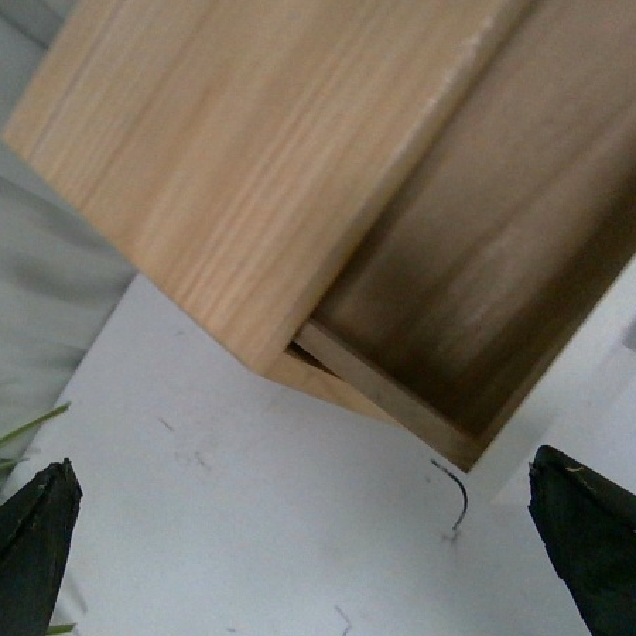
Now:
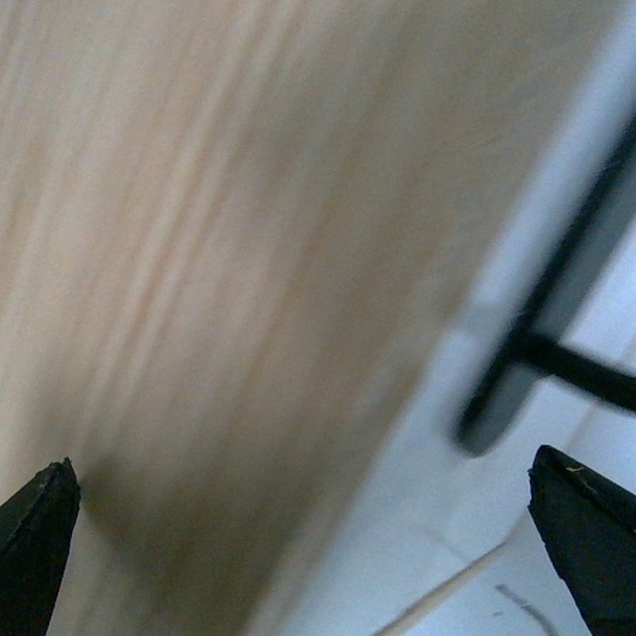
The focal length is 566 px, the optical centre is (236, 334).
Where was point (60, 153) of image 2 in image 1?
[250, 62]
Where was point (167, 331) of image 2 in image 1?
[312, 133]
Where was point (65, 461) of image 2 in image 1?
on the gripper
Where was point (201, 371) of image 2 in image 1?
[329, 146]
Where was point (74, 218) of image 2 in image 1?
[257, 91]
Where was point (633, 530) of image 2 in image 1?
on the gripper
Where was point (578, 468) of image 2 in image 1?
on the gripper
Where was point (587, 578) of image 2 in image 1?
on the gripper
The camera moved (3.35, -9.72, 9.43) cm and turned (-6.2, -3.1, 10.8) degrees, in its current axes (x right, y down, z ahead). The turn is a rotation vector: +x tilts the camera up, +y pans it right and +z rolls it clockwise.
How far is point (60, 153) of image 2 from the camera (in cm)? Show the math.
Same point in image 1: (250, 62)
Lens distortion: small
Without the rotation = (250, 62) rotated by (6.2, 3.1, -10.8) degrees = (222, -18)
Parallax in y = -18 - 153 = -171 px
Pixels from centre = -18 - 334 = -352 px
Depth = (focal length * move down - pixels from centre * move ahead) / parallax = (566 * (-9.72) - (-352) * 9.43) / (-171) = (-5501.52 - (-3319.36)) / (-171) = -2182.16 / (-171) = 12.8 cm
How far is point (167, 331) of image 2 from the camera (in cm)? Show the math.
Same point in image 1: (312, 133)
Lens distortion: small
Without the rotation = (312, 133) rotated by (6.2, 3.1, -10.8) degrees = (300, 45)
Parallax in y = 45 - 331 = -286 px
Pixels from centre = 45 - 334 = -289 px
Depth = (focal length * move down - pixels from centre * move ahead) / parallax = (566 * (-9.72) - (-289) * 9.43) / (-286) = (-5501.52 - (-2725.27)) / (-286) = -2776.25 / (-286) = 9.7 cm
